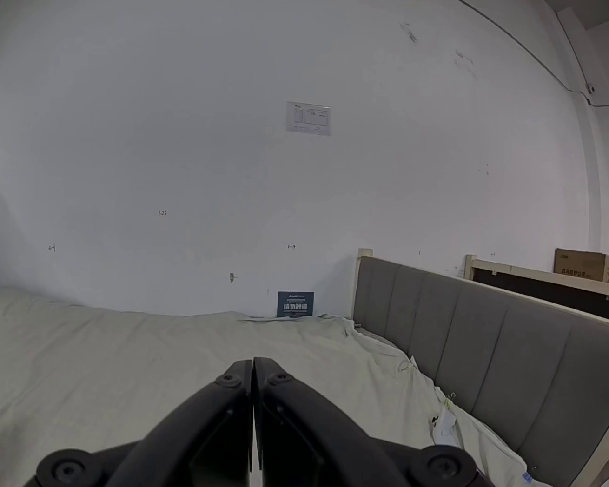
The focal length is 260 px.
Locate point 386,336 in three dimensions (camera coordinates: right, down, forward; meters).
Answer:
(0.303, 0.327, 0.892)

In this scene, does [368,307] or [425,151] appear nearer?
[368,307]

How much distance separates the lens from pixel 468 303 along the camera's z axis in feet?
1.848

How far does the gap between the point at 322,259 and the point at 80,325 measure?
110.1 cm

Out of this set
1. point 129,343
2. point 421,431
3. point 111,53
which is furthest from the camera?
point 111,53

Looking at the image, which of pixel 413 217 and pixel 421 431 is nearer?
pixel 421 431

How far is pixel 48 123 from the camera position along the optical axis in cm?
85.1

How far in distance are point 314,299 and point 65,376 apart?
1071 mm

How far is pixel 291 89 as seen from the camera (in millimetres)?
1182

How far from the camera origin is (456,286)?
2.035 feet

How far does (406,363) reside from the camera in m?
0.711

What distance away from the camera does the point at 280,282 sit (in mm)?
1229

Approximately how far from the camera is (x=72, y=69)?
855 mm

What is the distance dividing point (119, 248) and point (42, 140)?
806 mm

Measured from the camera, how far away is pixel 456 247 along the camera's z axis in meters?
1.493

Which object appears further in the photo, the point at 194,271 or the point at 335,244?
the point at 335,244

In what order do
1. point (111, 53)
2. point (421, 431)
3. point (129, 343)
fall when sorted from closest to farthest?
point (421, 431) → point (129, 343) → point (111, 53)

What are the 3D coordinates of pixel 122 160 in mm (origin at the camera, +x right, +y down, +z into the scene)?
(-844, -404, 1000)

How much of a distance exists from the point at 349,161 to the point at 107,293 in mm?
1365

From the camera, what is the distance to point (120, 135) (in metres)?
0.987

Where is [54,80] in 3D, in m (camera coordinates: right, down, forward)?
(-1.363, -0.969, 0.824)

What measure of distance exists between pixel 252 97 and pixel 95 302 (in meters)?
1.282

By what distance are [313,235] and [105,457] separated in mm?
1221
